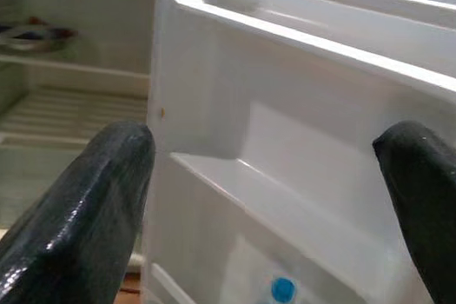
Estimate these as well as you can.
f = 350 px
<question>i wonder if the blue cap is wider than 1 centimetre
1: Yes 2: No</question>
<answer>1</answer>
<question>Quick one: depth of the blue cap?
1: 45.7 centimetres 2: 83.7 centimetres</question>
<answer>1</answer>
